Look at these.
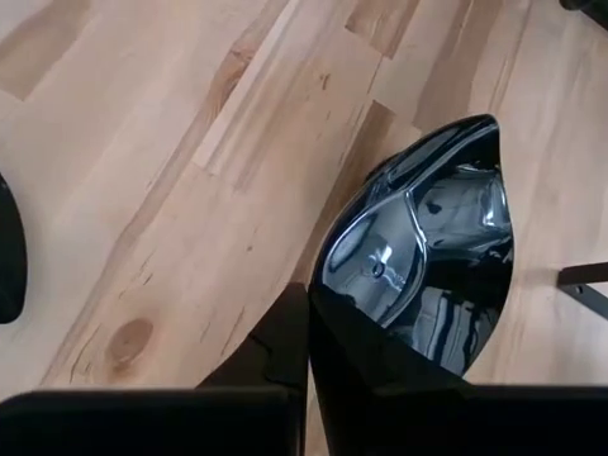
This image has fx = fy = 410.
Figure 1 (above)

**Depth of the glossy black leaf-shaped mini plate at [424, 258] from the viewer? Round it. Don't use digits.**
Thirteen centimetres

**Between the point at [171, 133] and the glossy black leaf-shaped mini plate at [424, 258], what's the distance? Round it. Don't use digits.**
Eighteen centimetres

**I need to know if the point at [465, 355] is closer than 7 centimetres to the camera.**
No

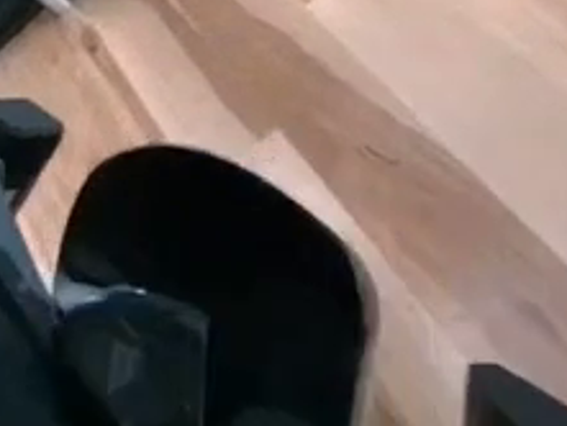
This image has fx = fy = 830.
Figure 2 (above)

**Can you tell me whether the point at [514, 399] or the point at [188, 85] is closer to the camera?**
The point at [514, 399]

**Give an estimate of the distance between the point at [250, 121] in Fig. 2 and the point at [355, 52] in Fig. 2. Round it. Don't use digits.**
Six centimetres

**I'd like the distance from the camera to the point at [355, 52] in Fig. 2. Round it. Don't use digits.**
Thirty-six centimetres

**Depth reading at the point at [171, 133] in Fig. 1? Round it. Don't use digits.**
Twenty-four centimetres

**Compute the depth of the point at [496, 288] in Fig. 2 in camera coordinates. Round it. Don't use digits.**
Twenty-seven centimetres

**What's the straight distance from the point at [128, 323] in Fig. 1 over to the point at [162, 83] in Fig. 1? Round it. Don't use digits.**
Fourteen centimetres

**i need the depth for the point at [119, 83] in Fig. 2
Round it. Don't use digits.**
Forty-four centimetres

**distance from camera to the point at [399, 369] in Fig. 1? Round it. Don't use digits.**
Six centimetres

